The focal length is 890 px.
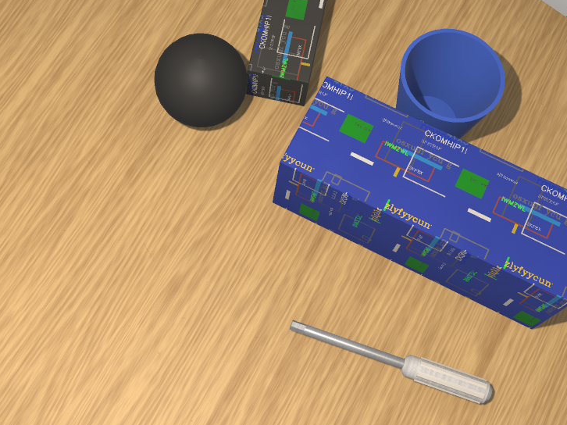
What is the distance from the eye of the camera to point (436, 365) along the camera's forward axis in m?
0.599

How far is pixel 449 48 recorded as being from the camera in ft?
2.066

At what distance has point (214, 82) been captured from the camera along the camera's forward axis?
60.6 cm

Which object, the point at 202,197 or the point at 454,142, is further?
the point at 202,197

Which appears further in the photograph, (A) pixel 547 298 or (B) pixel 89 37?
(B) pixel 89 37

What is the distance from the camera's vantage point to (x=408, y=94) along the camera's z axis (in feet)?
1.955

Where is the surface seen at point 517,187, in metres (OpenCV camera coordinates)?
(0.152, -0.017, 0.581)

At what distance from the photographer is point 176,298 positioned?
615 millimetres

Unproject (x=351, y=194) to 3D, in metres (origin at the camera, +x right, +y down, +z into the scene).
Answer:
(0.043, -0.011, 0.570)

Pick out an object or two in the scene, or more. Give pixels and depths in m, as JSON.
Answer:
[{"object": "screwdriver", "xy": [411, 366], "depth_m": 0.595}, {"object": "box", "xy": [435, 205], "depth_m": 0.572}, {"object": "ball", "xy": [201, 80], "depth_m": 0.604}, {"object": "cup", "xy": [450, 80], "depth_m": 0.659}]

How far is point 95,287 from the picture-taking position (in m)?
0.613

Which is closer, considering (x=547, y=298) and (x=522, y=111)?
(x=547, y=298)

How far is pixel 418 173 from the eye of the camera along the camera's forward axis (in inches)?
22.78

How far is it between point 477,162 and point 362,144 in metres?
0.076

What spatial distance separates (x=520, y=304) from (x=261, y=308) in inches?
6.91

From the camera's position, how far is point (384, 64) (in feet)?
2.269

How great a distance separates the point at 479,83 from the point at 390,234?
0.436 ft

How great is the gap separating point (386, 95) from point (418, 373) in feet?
0.709
